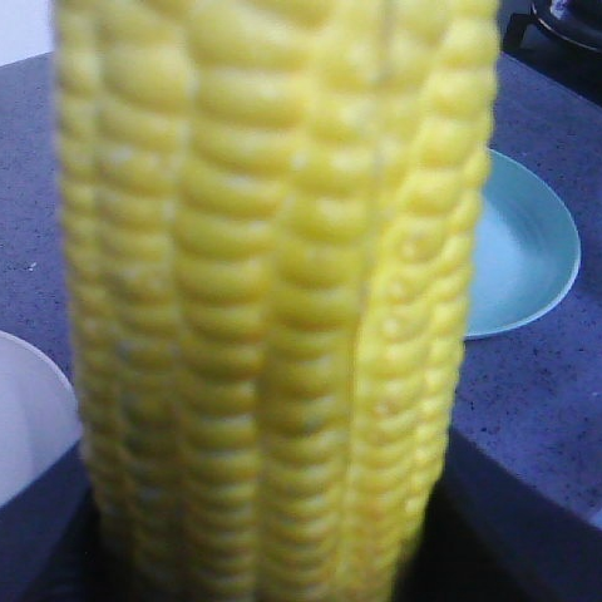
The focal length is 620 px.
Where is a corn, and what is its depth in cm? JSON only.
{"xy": [274, 159], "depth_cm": 5.8}
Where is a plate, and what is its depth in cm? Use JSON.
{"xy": [528, 238], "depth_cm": 43.4}
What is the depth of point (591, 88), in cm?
59.8
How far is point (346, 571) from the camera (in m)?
0.080
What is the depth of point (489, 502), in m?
0.076
